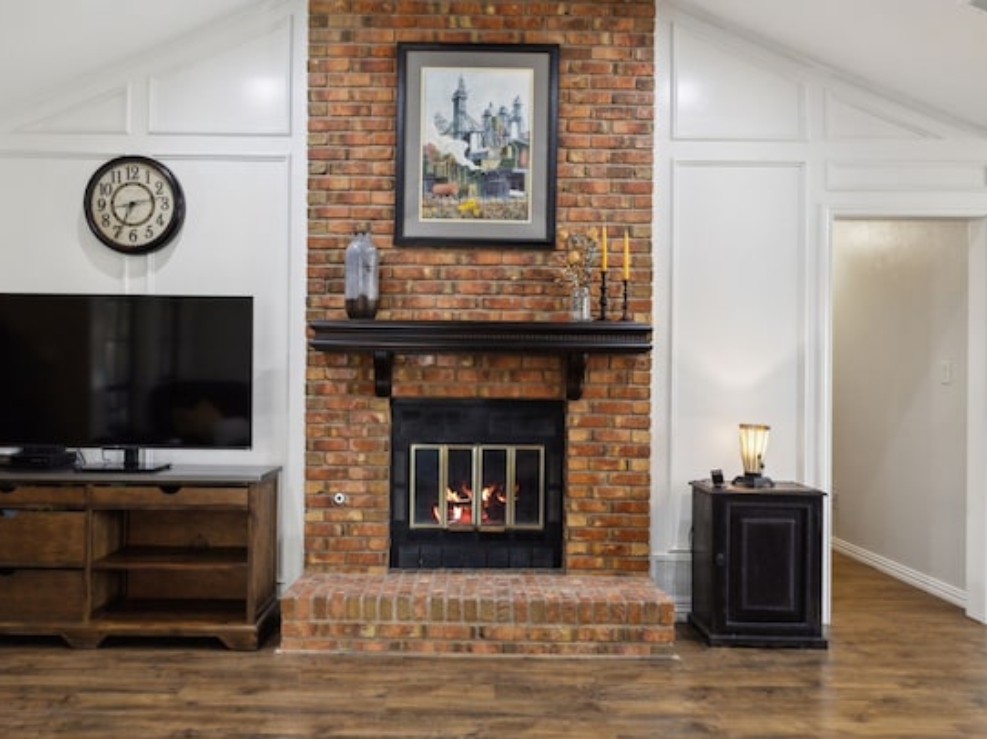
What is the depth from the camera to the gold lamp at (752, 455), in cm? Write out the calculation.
Opposite edges: (754, 424), (754, 487)
True size across the line of sight ≈ 28.8 cm
Size in the image = 487 - 424 = 63 px
Focal length ≈ 790 px
Depth = focal length * true size / size in the image = 790 * 28.8 / 63 = 361.1 cm
